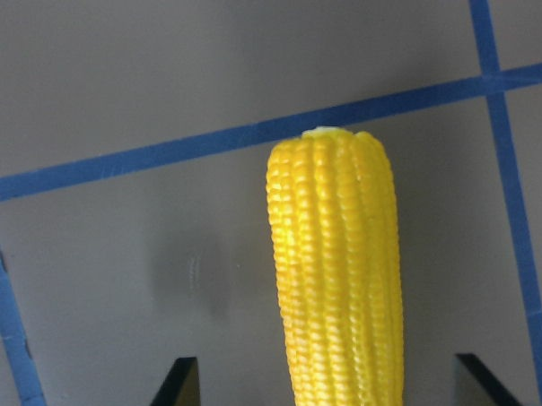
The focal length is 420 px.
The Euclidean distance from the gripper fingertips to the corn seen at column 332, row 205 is 6 cm.
